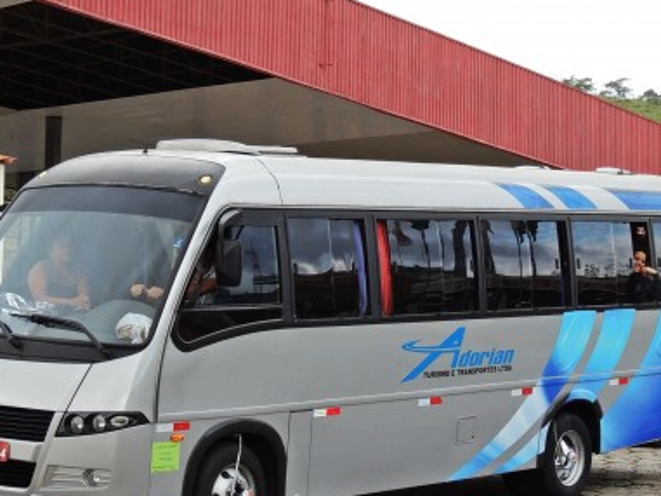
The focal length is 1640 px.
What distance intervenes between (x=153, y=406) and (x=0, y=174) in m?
9.57

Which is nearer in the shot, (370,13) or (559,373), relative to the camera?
(559,373)

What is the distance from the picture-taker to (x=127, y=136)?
33.9 metres

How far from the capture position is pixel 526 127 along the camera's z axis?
98.7 ft

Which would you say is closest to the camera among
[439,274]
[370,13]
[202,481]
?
[202,481]

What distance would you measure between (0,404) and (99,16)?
37.9 feet

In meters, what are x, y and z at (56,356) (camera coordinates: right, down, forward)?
(-1.74, 0.69, 10.42)

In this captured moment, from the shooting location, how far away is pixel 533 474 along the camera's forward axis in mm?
14122

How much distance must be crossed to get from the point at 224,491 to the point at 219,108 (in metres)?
18.9

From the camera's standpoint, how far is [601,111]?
106ft

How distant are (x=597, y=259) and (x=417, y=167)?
241 centimetres

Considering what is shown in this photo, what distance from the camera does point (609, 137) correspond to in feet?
107

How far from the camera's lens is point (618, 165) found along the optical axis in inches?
1279

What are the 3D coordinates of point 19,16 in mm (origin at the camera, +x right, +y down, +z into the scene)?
(-4406, -3286, 23164)

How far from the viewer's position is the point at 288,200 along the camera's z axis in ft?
38.4

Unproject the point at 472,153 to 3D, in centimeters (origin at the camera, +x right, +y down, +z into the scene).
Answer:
(279, -185, 3204)

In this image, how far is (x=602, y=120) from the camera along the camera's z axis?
32.3 meters

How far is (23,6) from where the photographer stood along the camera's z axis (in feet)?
73.2

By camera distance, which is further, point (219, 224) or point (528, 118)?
point (528, 118)

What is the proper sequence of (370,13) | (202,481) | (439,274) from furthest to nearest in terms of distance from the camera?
(370,13)
(439,274)
(202,481)

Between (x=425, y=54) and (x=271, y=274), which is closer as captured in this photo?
(x=271, y=274)

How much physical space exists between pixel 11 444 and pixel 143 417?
0.85 metres

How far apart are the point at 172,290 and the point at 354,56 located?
15654 millimetres
